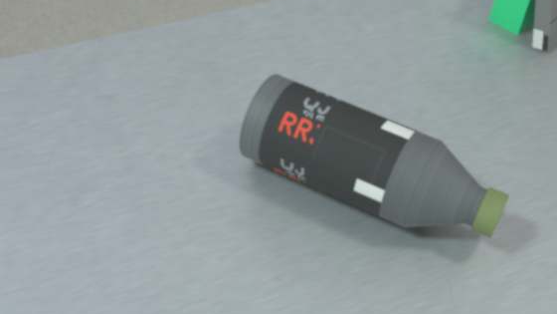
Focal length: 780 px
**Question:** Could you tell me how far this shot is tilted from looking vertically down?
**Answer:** 43 degrees

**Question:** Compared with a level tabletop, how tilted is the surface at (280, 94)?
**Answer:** 6 degrees

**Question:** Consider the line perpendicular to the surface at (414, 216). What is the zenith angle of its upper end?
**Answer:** 87 degrees

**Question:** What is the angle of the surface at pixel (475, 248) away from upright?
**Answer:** 90 degrees

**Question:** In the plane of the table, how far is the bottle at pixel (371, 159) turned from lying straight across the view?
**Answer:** 29 degrees

